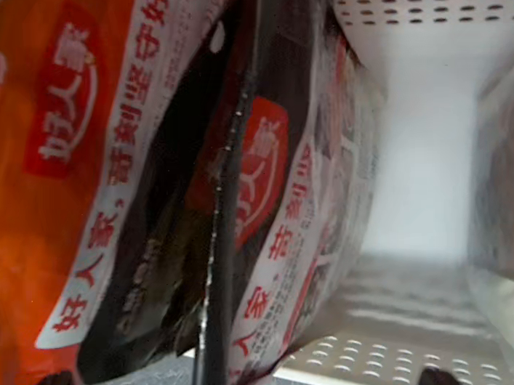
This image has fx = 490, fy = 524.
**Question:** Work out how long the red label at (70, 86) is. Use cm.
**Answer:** 4.6 cm

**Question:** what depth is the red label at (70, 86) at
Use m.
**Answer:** 0.145 m

